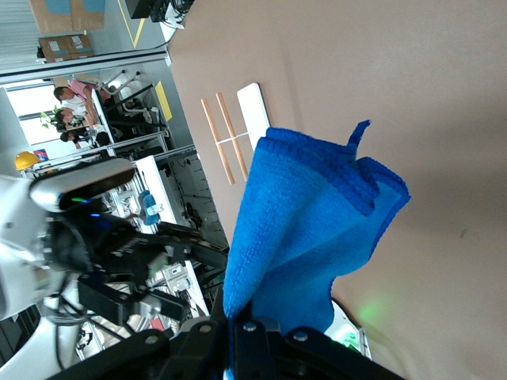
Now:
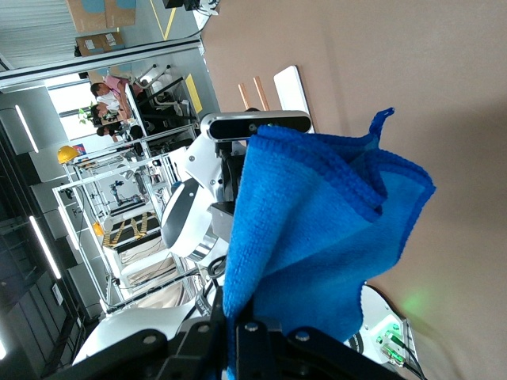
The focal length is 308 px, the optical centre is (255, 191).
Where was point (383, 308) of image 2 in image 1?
[340, 318]
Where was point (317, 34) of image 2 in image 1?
[277, 55]
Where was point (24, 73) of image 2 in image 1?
out of view
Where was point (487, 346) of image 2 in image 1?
[431, 351]
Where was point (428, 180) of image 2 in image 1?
moved
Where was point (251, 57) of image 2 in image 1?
[216, 72]
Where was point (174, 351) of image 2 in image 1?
on the gripper
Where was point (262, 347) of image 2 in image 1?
on the gripper
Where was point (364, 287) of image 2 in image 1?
hidden
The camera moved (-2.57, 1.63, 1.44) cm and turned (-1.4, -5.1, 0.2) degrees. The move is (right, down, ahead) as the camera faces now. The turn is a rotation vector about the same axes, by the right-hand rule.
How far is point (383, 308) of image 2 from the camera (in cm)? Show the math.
In image 1: (340, 318)
Lens distortion: small
With the camera's turn undone = (340, 318) rotated by (1.4, 5.1, -0.2) degrees = (370, 312)
Shift in x = 370 - 383 = -13 px
Pixels from centre = 370 - 255 = 115 px
Depth = (focal length * move right - pixels from centre * move ahead) / shift = (308 * (-2.57) - 115 * 1.44) / (-13) = (-791.56 - 165.6) / (-13) = -957.16 / (-13) = 73.6 cm
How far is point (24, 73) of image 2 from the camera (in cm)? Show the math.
In image 1: out of view, so can't triangulate
Estimated depth ~ 94.5 cm
